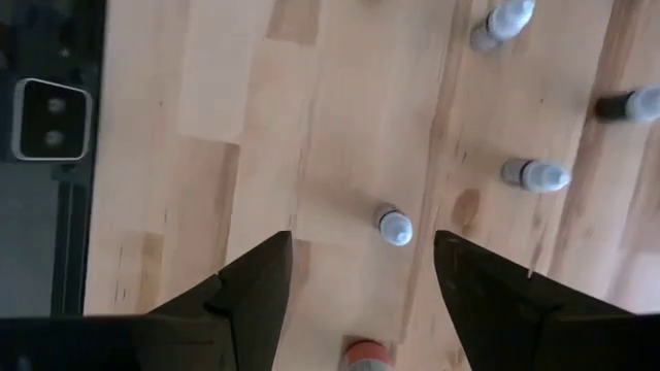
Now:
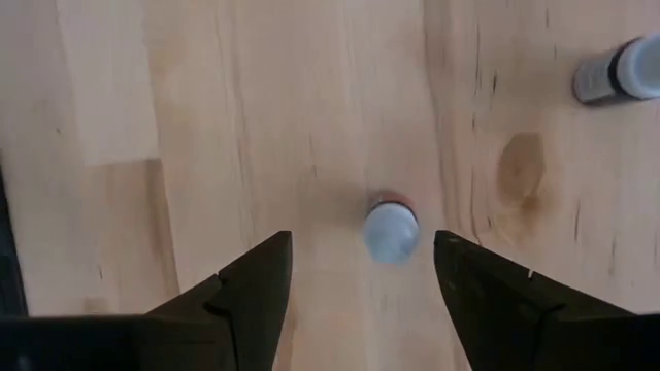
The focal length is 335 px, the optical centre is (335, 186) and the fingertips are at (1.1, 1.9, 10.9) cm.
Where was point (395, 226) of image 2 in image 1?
[403, 227]
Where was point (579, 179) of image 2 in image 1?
[493, 221]
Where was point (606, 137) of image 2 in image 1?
[511, 202]
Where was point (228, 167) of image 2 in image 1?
[289, 165]
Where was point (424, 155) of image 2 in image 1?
[416, 187]
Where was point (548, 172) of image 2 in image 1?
[478, 213]
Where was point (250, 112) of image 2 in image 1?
[315, 132]
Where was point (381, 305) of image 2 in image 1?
[368, 273]
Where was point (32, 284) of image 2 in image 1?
[99, 209]
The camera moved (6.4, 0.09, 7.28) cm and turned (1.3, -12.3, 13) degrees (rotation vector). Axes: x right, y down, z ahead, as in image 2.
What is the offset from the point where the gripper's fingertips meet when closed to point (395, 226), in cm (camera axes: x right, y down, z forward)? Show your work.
In image 1: (403, 227)
Lens distortion: small
Corrected for the turn = (403, 227) rotated by (-1.3, 12.3, -13) degrees = (491, 212)
Shift in x = 491 - 395 = 96 px
Pixels from centre = 491 - 335 = 156 px
Depth = (focal length * move right - pixels from centre * move ahead) / shift = (335 * 6.4 - 156 * 7.28) / 96 = (2144 - 1135.68) / 96 = 1008.32 / 96 = 10.5 cm
Right of the camera = (x - centre x) * depth / focal length = (395 - 335) * 10.5 / 335 = 1.9 cm
Down from the camera = (y - centre y) * depth / focal length = (226 - 186) * 10.5 / 335 = 1.3 cm
From the fingertips = (right, down, depth) - fingertips = (1.9, 1.3, 10.5) - (1.1, 1.9, 10.9) = (0.8, -0.6, -0.4) cm
Would closing now pinch that exact spot? yes
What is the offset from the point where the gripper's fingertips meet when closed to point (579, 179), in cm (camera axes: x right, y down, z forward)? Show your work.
In image 1: (493, 221)
Lens distortion: small
Corrected for the turn = (493, 221) rotated by (-1.3, 12.3, -13) degrees = (598, 184)
Shift in x = 598 - 579 = 19 px
Pixels from centre = 598 - 335 = 263 px
Depth = (focal length * move right - pixels from centre * move ahead) / shift = (335 * 6.4 - 263 * 7.28) / 19 = (2144 - 1914.64) / 19 = 229.36 / 19 = 12.1 cm
Right of the camera = (x - centre x) * depth / focal length = (579 - 335) * 12.1 / 335 = 8.8 cm
Down from the camera = (y - centre y) * depth / focal length = (179 - 186) * 12.1 / 335 = -0.3 cm
From the fingertips = (right, down, depth) - fingertips = (8.8, -0.3, 12.1) - (1.1, 1.9, 10.9) = (7.7, -2.2, 1.2) cm
Would closing now pinch that exact spot? no
